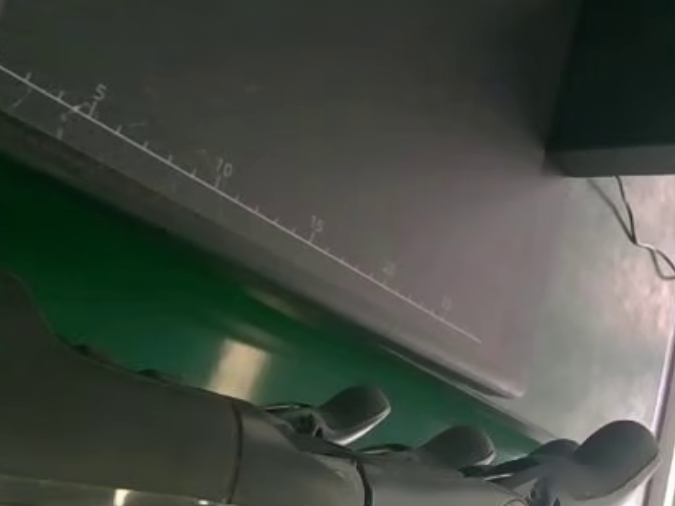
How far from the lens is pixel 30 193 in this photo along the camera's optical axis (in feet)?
0.771

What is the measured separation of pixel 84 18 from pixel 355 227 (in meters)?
0.123

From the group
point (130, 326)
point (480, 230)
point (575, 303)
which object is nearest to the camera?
point (130, 326)

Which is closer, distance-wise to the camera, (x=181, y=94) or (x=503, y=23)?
(x=181, y=94)

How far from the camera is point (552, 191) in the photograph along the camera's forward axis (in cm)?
40.0

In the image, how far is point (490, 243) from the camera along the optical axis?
36.0 centimetres

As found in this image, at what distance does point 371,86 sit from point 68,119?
123mm

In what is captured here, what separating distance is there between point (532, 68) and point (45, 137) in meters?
0.259

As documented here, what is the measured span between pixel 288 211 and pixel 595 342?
1.083ft

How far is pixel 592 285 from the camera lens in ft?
1.634

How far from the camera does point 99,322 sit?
0.835 feet

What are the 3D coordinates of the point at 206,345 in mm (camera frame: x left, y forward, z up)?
(48, 283, -36)

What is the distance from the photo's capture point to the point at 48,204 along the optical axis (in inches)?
9.42

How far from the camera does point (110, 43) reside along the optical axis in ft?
0.729

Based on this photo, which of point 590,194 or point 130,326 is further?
point 590,194

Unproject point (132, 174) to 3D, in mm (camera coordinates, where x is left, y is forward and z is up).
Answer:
(61, 230, 24)

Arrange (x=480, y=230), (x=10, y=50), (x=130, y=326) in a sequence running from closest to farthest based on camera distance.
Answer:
(x=10, y=50), (x=130, y=326), (x=480, y=230)

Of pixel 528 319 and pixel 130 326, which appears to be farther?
pixel 528 319

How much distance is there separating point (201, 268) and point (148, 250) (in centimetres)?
1.9

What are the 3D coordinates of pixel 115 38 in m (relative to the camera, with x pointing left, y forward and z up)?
(0.064, 0.223, 0.063)

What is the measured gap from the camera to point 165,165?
0.237 meters

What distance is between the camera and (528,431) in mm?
453

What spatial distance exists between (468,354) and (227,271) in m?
0.141
